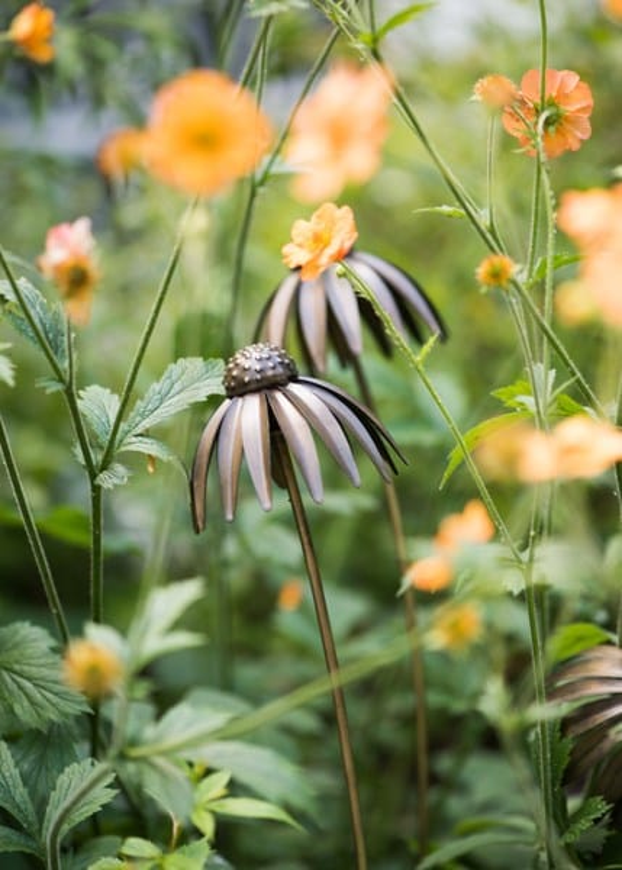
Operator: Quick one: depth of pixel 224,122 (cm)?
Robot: 52.4 centimeters.
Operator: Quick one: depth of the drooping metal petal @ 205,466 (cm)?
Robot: 63.1 centimeters.
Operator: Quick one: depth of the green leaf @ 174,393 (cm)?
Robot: 67.6 centimeters.
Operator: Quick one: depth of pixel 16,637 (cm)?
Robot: 71.3 centimeters.
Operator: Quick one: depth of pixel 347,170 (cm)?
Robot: 57.9 centimeters.
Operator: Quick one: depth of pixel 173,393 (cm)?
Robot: 67.6 centimeters.
